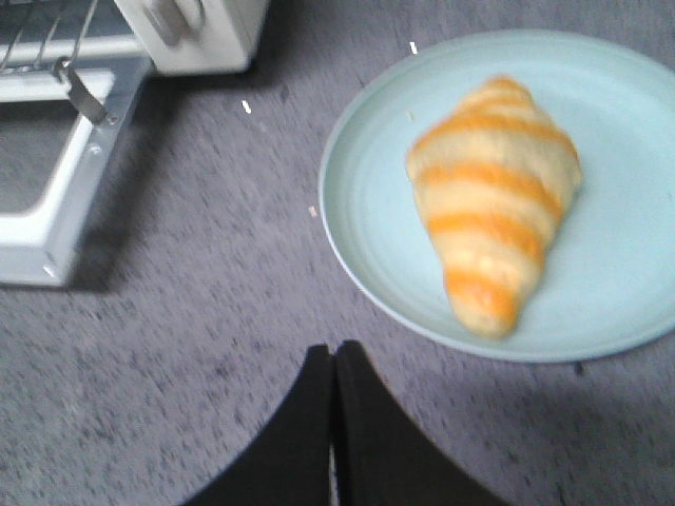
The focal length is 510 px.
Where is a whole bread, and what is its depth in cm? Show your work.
Pixel: (495, 201)
Opposite edges: (428, 232), (582, 178)
Span in pixels = √((582 − 428)² + (232 − 178)²) = 163 px
Physical span ≈ 7.8 cm
Depth = focal length × physical span / span in pixels = 510 × 7.8 / 163 = 24.4 cm
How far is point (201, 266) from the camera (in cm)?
29.4
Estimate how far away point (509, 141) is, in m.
0.240
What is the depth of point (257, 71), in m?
0.369
